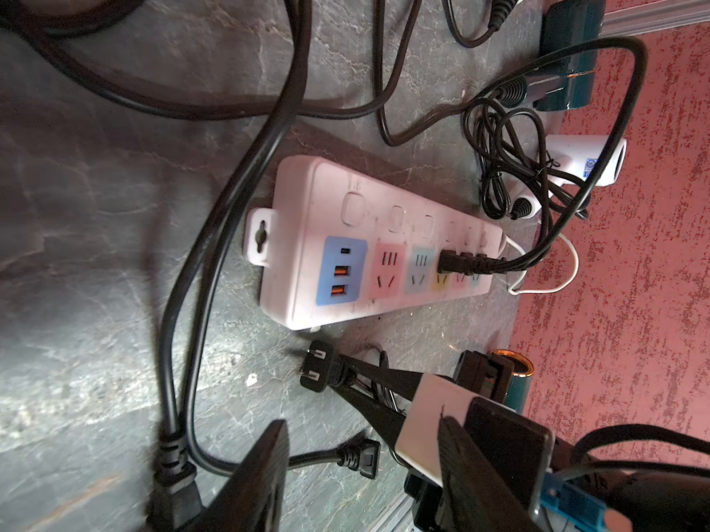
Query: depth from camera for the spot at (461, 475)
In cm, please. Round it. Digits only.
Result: 8
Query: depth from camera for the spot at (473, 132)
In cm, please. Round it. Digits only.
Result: 30
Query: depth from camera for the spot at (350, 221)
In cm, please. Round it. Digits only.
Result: 16
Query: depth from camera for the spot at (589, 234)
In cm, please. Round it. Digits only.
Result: 62
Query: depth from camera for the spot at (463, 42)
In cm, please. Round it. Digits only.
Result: 25
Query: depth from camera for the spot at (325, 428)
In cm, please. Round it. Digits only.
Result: 23
